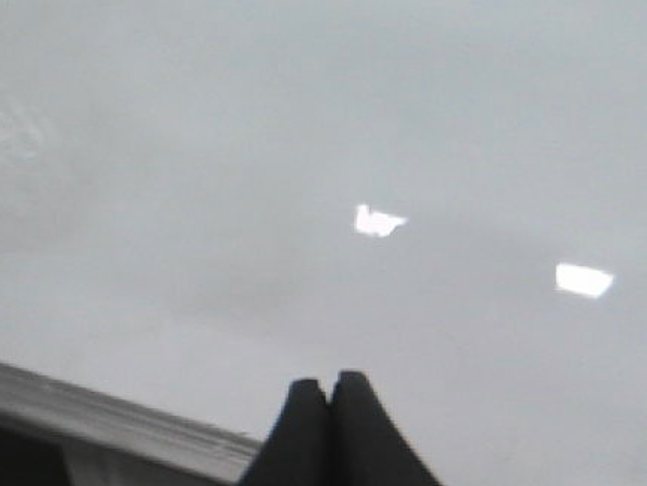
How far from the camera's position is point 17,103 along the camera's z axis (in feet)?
0.928

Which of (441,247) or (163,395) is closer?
(441,247)

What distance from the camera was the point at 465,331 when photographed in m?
0.263

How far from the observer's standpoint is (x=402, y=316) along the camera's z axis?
0.874ft

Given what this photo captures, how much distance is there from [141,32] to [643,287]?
0.201 m

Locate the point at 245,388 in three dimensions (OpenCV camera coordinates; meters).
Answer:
(-0.029, 0.055, 0.279)

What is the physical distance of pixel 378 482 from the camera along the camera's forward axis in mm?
82

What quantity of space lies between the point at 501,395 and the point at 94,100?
186 mm

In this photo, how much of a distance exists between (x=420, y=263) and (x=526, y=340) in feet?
0.150

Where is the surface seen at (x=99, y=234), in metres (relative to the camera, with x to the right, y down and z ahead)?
(-0.086, -0.003, 0.283)

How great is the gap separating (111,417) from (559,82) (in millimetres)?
207

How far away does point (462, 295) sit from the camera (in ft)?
0.858

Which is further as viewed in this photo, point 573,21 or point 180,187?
point 180,187

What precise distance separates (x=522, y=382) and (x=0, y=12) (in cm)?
23.7

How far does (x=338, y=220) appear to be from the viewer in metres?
0.266

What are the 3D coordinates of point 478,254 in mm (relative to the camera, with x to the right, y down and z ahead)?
(55, 4, 259)

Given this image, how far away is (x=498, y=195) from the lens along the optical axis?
25.6 cm

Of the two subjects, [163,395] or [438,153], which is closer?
[438,153]

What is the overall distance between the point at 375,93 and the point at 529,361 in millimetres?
110

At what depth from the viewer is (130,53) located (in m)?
0.273

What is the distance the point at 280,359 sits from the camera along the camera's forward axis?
0.905ft
